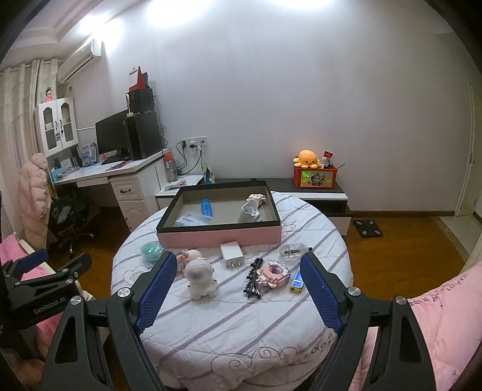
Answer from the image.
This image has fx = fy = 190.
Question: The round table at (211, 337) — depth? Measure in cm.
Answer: Around 22.4 centimetres.

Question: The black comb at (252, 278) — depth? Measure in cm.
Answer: Around 31.5 centimetres.

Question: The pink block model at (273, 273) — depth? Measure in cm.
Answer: Around 31.5 centimetres.

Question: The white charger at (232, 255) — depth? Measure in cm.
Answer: Around 36.0 centimetres.

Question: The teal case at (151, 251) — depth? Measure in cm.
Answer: Around 36.9 centimetres.

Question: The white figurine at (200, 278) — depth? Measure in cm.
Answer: Around 28.2 centimetres.

